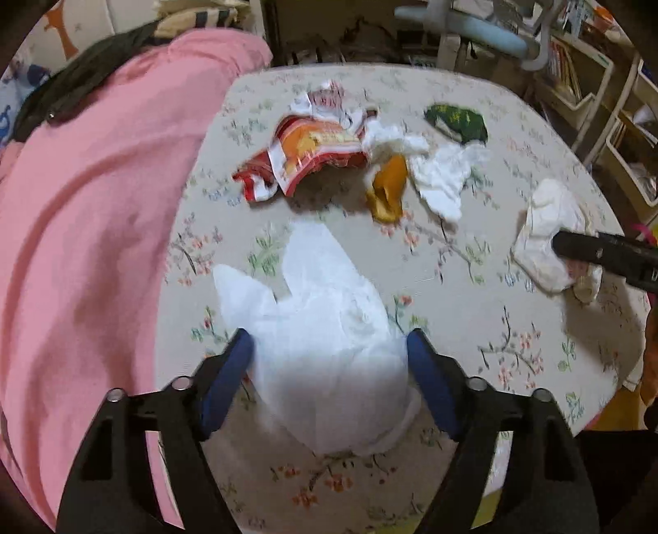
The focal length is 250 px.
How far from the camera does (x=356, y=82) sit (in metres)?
0.263

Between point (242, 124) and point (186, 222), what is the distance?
12.6cm

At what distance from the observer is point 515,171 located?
0.616 ft

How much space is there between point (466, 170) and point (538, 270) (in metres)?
0.095

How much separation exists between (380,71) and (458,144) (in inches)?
7.80

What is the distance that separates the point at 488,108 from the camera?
0.253 meters

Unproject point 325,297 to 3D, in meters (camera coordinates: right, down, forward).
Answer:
(-0.001, 0.015, 0.126)

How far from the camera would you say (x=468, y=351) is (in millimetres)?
115

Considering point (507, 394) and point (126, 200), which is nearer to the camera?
point (507, 394)

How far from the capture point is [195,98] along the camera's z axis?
0.789ft

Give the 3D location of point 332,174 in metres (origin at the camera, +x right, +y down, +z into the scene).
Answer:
(0.004, -0.067, 0.175)

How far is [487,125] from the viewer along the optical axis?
0.227 metres

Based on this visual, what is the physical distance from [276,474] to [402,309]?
0.347ft

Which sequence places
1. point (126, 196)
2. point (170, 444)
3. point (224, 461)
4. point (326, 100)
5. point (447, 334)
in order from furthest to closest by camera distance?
point (326, 100), point (126, 196), point (447, 334), point (224, 461), point (170, 444)

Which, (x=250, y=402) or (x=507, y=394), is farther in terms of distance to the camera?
(x=250, y=402)

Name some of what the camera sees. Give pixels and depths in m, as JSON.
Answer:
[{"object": "tissue", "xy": [324, 328], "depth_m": 0.116}]

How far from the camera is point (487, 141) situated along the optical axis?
0.210 metres

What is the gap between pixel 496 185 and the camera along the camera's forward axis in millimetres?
176
